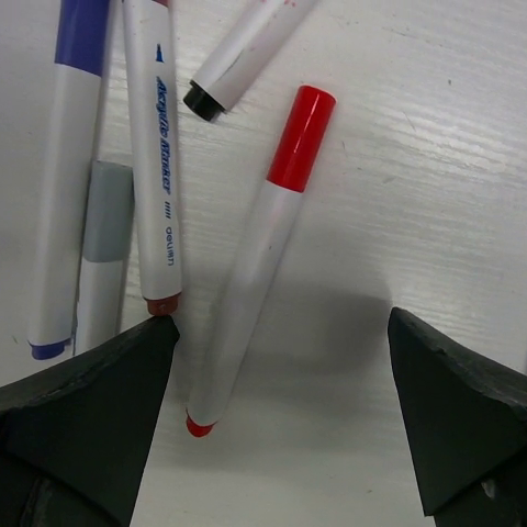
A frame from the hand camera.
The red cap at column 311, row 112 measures 12 millimetres across.
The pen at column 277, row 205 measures 14 millimetres across.
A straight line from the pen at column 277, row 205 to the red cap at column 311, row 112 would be 29 millimetres long.
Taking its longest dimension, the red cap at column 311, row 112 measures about 29 millimetres.
